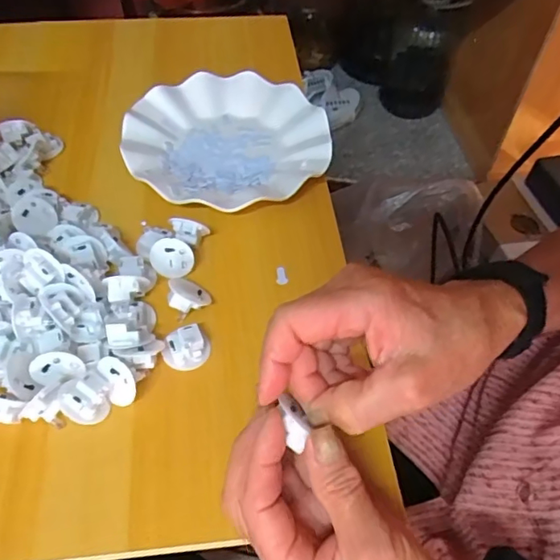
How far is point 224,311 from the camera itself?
39.8 cm

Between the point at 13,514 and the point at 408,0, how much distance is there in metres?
1.221

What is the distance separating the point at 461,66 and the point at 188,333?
1.070m

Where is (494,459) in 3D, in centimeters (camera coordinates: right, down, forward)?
(14.5, 12.2, 36.1)

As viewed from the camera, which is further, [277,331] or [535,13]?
[535,13]

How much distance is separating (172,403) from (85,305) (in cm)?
9.1

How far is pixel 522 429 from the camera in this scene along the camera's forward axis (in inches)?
14.10

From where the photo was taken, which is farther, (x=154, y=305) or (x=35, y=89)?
(x=35, y=89)

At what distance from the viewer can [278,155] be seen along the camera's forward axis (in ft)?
1.617

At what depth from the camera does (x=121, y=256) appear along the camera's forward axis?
402 millimetres

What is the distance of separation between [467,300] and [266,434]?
12.3 cm

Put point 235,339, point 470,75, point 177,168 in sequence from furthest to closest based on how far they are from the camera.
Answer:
1. point 470,75
2. point 177,168
3. point 235,339

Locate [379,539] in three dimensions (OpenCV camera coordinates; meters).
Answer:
(0.046, 0.119, 0.245)

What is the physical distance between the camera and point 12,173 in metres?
0.461

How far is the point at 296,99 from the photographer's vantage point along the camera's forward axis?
51.8cm

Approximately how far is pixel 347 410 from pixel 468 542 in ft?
0.728

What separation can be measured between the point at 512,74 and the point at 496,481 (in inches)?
37.28

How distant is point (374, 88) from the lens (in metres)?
1.363

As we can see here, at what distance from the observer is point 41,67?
584 mm

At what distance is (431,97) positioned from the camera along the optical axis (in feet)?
4.312

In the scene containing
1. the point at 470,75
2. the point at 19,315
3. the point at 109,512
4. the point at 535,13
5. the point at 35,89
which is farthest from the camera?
the point at 470,75

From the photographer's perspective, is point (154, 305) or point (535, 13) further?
point (535, 13)

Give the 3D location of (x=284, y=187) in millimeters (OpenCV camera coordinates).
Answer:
(4, -80, 461)
